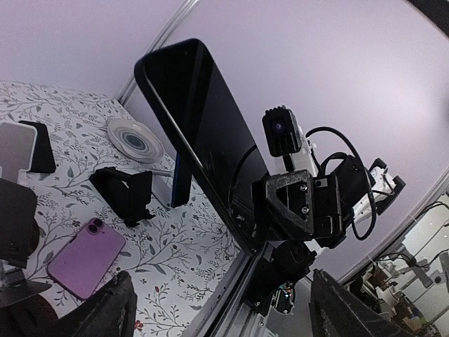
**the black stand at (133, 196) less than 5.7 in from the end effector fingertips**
Nope.

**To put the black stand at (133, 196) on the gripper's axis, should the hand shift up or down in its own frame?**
Down.

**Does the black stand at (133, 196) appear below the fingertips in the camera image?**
Nope.

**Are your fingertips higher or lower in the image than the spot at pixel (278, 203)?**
Lower.

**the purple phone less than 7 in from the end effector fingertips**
Nope.

